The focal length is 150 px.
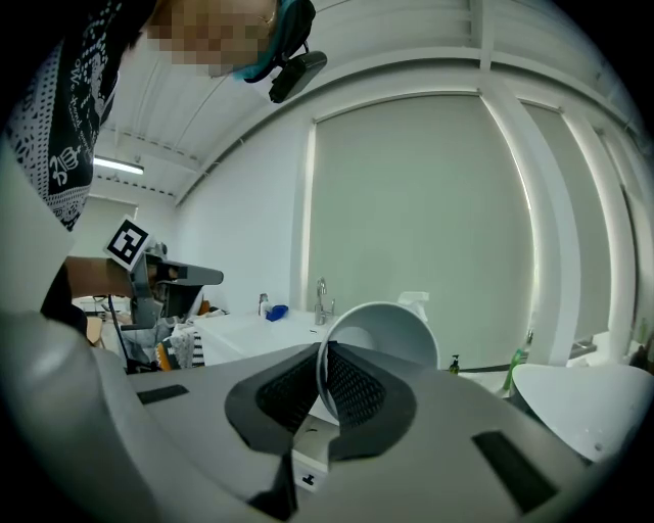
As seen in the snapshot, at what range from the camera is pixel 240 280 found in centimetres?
124.9

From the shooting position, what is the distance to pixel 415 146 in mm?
819

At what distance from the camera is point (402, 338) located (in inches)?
4.43

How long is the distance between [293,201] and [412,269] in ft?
2.94

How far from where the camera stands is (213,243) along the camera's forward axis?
5.209ft

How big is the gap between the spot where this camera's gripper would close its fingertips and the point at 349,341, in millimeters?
36

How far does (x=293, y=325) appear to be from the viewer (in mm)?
822

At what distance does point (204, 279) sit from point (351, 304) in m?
0.86

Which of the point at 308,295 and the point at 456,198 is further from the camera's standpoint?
the point at 308,295

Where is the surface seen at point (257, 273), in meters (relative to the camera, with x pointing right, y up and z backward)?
(-0.557, -0.058, -1.147)

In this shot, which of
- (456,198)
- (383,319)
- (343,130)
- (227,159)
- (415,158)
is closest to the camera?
(383,319)

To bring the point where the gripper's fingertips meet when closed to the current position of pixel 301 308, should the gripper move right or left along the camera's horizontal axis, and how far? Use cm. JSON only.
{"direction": "left", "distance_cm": 17.9}

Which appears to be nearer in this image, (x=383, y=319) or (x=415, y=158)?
(x=383, y=319)

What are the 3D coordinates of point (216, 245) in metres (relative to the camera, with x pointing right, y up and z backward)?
(-1.286, 0.235, -1.537)

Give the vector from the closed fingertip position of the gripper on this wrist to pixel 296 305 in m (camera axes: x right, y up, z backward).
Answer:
(-0.207, -0.228, -0.935)

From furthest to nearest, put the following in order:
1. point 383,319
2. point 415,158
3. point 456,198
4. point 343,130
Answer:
point 343,130
point 415,158
point 456,198
point 383,319

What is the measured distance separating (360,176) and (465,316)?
1122 mm

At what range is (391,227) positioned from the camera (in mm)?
884

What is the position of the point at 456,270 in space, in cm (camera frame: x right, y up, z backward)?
(72.6, -2.4, -71.3)

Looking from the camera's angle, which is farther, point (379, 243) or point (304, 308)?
point (304, 308)

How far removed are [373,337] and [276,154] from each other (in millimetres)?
1590

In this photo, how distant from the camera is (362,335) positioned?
0.13 meters

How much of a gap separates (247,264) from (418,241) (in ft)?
4.19

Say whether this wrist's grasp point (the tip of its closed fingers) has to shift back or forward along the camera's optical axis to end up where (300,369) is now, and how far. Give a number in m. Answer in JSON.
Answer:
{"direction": "back", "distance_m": 0.026}

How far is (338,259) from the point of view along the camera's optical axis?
102.5 cm

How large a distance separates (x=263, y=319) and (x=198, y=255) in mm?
1774

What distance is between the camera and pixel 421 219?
0.81 metres
